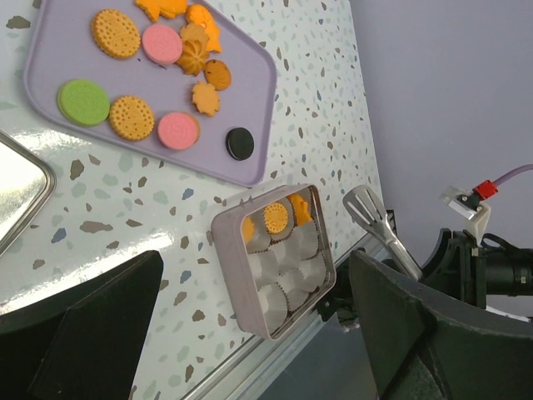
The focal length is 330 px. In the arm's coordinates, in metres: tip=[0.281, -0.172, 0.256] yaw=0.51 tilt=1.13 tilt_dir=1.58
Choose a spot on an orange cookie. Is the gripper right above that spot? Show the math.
Orange cookie: at (217, 74)
Going straight down, the gripper lands at: (80, 240)
Error right in the picture ≈ 0.154 m
Error up in the picture ≈ 0.218 m
Picture right, in the arm's axes = (cos(yaw), sin(yaw)) = (cos(0.51), sin(0.51)) = (0.873, 0.488)
Picture up, in the arm's axes = (-sin(yaw), cos(yaw)) = (-0.488, 0.873)
Move = error right × picture right + error up × picture up = 0.154 × (0.873, 0.488) + 0.218 × (-0.488, 0.873) = (0.028, 0.265) m
Target = tip + move = (0.281, -0.172) + (0.028, 0.265) = (0.309, 0.093) m
Length of the move = √(0.028² + 0.265²) = 0.266 m
Lined up (within 0.02 m)? 0.266 ≥ 0.02, so no
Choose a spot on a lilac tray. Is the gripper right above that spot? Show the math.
Lilac tray: at (63, 54)
Going straight down, the gripper lands at: (80, 240)
Error right in the picture ≈ -0.024 m
Error up in the picture ≈ 0.178 m
Picture right, in the arm's axes = (cos(yaw), sin(yaw)) = (cos(0.51), sin(0.51)) = (0.873, 0.488)
Picture up, in the arm's axes = (-sin(yaw), cos(yaw)) = (-0.488, 0.873)
Move = error right × picture right + error up × picture up = -0.024 × (0.873, 0.488) + 0.178 × (-0.488, 0.873) = (-0.108, 0.144) m
Target = tip + move = (0.281, -0.172) + (-0.108, 0.144) = (0.173, -0.028) m
Length of the move = √((-0.108)² + 0.144²) = 0.180 m
Lined up (within 0.02 m)? 0.180 ≥ 0.02, so no
